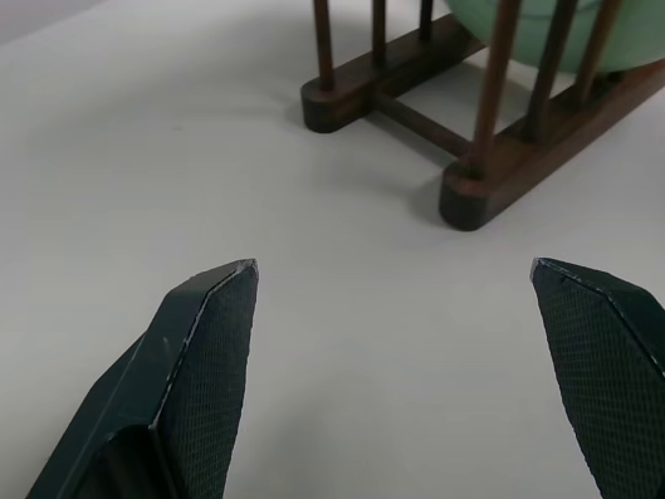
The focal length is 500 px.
Depth of the rack at x=475, y=143 from the viewer?
Answer: 7.3 inches.
Depth of the spot at x=469, y=58 from the viewer?
Answer: 11.5 inches.
Depth of the spot at x=443, y=45 from the viewer?
Answer: 10.7 inches.
Depth of the spot at x=209, y=406 from the viewer?
Answer: 2.9 inches.
Depth of the spot at x=485, y=115 from the viewer?
Answer: 7.0 inches.
Depth of the spot at x=176, y=138 from the viewer?
Answer: 9.9 inches.
Does the camera see the spot at x=402, y=160 from a shorter distance than the spot at x=597, y=29? Yes or no?
Answer: No.
Kindly provide the distance between the spot at x=597, y=29 and the rack at x=475, y=143.
Answer: 2.8 inches.
